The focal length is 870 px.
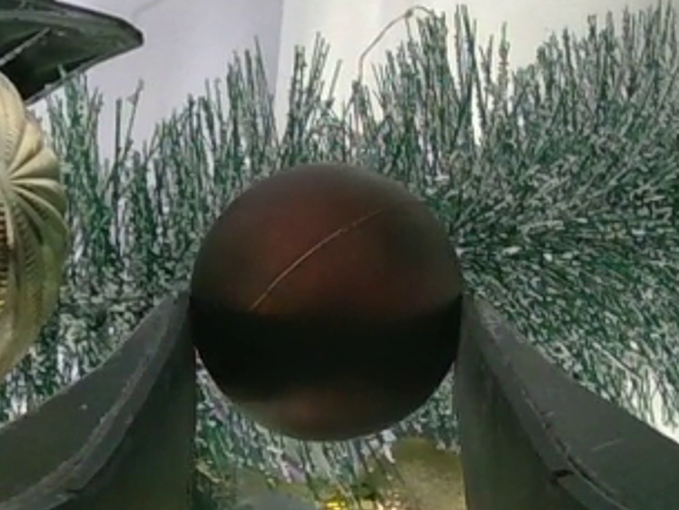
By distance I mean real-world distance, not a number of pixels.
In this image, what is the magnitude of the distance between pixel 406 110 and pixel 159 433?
15.0 centimetres

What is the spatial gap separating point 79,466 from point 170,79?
77.6 cm

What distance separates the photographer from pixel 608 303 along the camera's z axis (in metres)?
0.237

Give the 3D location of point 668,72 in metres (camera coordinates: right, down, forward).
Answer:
(0.093, -0.052, 0.243)

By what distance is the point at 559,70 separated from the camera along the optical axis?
9.72 inches

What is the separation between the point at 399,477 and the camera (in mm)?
246

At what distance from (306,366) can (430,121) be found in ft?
0.379

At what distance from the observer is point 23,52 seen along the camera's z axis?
13.75 inches

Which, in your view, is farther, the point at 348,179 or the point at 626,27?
the point at 626,27

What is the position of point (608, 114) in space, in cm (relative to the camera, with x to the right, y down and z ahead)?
(7.4, -3.9, 23.7)

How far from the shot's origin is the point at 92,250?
0.209m

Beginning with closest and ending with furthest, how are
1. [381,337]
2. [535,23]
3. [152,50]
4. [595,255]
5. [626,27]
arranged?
[381,337] → [595,255] → [626,27] → [535,23] → [152,50]

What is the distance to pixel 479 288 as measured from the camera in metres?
0.230

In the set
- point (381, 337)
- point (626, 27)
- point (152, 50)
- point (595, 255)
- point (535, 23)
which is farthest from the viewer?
point (152, 50)

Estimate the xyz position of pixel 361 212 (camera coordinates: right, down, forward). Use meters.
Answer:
(0.004, -0.007, 0.138)

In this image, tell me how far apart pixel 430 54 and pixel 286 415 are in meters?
0.133

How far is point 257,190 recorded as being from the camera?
14.5 centimetres

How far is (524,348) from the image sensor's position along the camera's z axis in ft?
0.377

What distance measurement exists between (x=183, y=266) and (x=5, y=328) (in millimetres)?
69

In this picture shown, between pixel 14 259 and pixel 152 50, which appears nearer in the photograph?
pixel 14 259

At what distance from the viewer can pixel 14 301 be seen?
0.142 metres

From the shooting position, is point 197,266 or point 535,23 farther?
point 535,23

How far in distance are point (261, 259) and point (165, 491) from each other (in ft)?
0.135
